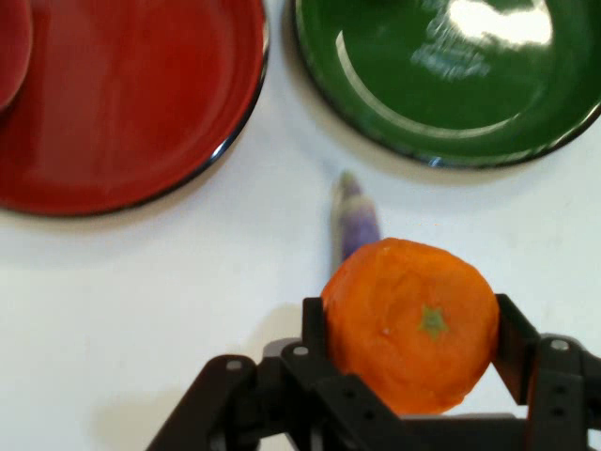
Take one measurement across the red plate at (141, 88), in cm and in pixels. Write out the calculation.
True span ≈ 16.4 cm
Edges: (9, 107), (253, 107)
Span in the image = 253 − 9 = 244 px
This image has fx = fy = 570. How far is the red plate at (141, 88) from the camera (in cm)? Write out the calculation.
Depth = focal length × true span / span in the image = 570 × 16.4 / 244 = 38.3 cm
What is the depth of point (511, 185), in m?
0.389
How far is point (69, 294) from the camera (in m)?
0.359
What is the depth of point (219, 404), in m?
0.115
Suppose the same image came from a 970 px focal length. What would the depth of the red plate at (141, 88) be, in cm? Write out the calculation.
Depth = focal length × true span / span in the image = 970 × 16.4 / 244 = 65.2 cm
